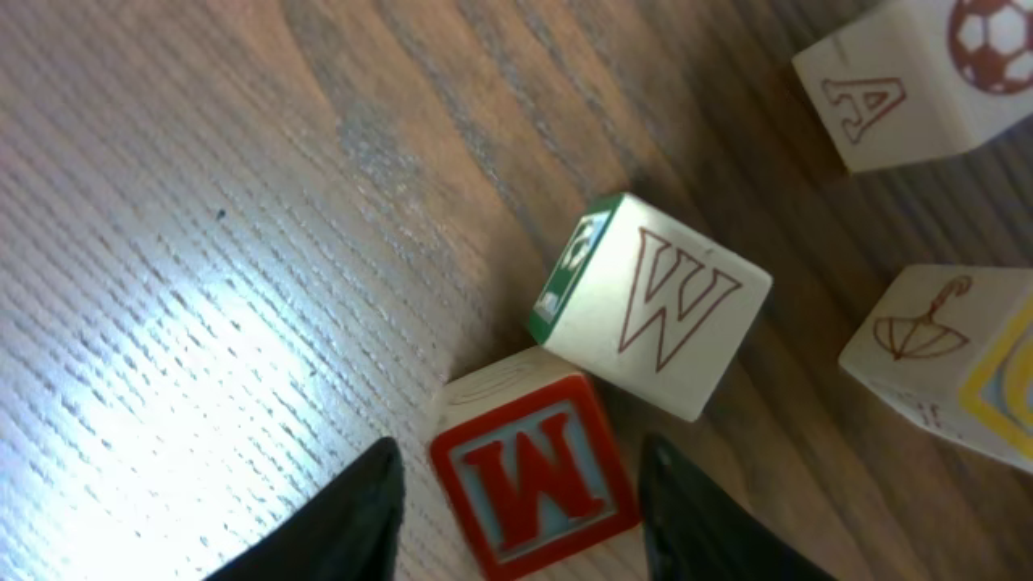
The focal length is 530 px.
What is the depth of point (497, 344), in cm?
11.7
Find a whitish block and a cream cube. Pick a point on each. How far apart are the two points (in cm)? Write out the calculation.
Whitish block: at (651, 299), depth: about 8.7 cm
Cream cube: at (915, 78), depth: about 9.2 cm
Difference across the image: about 6.2 cm
Depth difference = 9.2 - 8.7 = 0.5 cm
Distance = sqrt(difference across the image^2 + depth difference^2) = sqrt(6.2^2 + 0.5^2) = 6.2 cm
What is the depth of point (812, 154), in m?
0.119
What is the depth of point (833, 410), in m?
0.126
